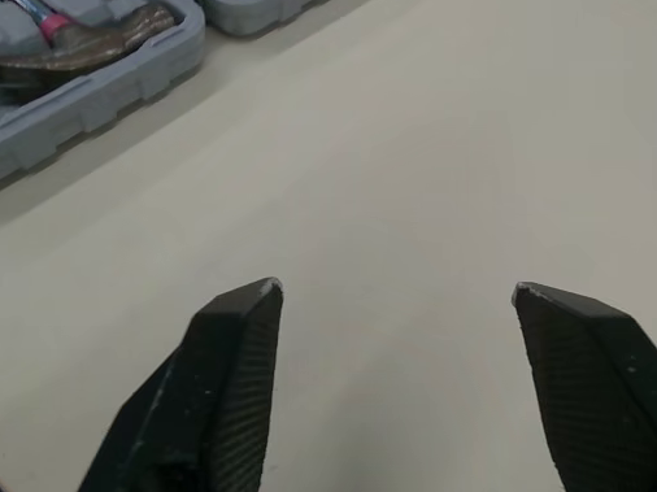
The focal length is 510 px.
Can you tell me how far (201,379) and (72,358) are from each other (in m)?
0.112

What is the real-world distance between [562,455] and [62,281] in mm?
153

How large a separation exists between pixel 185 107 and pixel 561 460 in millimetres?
183

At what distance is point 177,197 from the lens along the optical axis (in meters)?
0.186

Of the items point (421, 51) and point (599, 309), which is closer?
point (599, 309)

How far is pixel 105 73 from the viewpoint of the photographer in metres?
0.190

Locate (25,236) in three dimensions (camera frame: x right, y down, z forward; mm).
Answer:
(-100, -3, 174)

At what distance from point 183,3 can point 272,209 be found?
98mm

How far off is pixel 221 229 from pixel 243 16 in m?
0.100

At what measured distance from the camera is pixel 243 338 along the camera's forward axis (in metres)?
0.070

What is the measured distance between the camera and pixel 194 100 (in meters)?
0.209

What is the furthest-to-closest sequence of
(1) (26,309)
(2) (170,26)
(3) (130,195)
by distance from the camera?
(2) (170,26) → (3) (130,195) → (1) (26,309)

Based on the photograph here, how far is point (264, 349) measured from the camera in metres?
0.089

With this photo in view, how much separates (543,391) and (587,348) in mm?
23

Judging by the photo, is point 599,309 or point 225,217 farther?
point 225,217

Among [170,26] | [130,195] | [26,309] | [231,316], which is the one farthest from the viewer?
[170,26]

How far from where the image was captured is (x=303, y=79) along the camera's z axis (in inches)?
8.68

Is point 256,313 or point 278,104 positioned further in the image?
point 278,104

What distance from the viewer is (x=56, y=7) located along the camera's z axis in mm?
212

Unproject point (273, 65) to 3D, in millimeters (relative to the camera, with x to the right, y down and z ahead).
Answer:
(-24, -78, 223)

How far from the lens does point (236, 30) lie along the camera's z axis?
0.738ft

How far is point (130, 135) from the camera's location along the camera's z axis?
197 mm

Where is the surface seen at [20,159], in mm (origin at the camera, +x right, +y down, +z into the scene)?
(-105, -30, 179)
